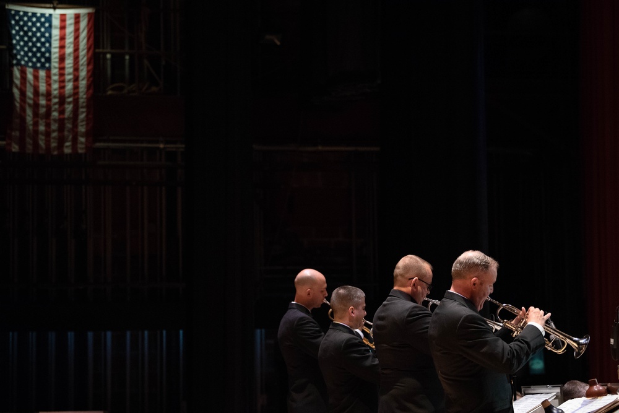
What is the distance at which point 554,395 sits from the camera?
9.80 metres

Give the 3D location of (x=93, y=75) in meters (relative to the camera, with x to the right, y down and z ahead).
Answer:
(-2.73, -1.66, 20.55)

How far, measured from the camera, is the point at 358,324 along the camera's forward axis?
971 cm

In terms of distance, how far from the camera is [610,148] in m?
17.7

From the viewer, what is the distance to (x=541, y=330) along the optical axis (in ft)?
24.3

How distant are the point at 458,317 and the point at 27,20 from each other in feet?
36.5

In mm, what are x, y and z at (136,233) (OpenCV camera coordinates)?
(-2321, 365, 21797)

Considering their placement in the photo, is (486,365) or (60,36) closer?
(486,365)

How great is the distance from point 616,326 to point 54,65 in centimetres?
990

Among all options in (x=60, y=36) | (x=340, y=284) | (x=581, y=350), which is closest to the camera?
(x=581, y=350)

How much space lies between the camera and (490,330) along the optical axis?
720 cm

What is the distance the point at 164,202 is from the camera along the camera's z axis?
21.5 metres

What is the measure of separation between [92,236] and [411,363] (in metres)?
13.0

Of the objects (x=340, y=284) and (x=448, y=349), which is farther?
(x=340, y=284)

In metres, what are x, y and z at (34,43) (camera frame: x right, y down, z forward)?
(-2.96, -1.75, 17.50)

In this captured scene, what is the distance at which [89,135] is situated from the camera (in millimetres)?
17859

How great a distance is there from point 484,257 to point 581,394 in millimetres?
2607

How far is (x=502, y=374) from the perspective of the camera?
24.3 ft

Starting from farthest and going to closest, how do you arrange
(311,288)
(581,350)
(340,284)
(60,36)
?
(340,284), (60,36), (311,288), (581,350)

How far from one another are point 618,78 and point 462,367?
1051 cm

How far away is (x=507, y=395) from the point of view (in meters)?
7.41

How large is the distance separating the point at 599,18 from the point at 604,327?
3.43 meters

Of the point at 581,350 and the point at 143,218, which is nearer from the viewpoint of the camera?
the point at 581,350
